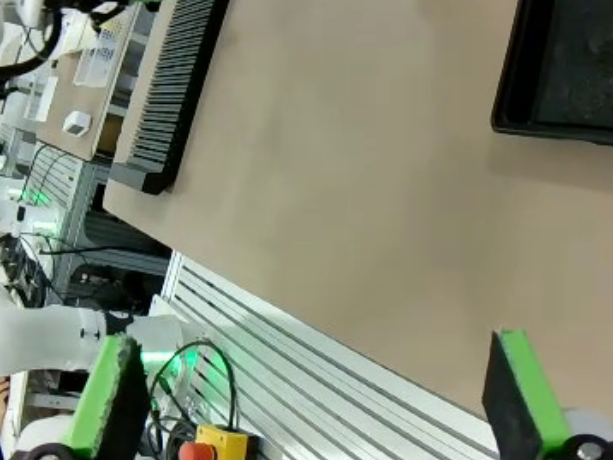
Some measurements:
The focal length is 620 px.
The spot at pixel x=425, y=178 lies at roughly 506 millimeters from the camera.
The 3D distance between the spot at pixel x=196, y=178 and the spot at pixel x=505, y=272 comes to 537 millimeters.
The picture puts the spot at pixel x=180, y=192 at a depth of 891 millimeters.
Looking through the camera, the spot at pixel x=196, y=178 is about 858 millimeters away.
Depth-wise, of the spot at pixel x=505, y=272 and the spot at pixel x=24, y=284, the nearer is the spot at pixel x=505, y=272.
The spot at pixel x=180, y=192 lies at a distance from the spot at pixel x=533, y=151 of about 584 millimeters.
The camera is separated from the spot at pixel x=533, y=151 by 423 millimeters.
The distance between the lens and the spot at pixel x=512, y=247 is 425 millimeters.
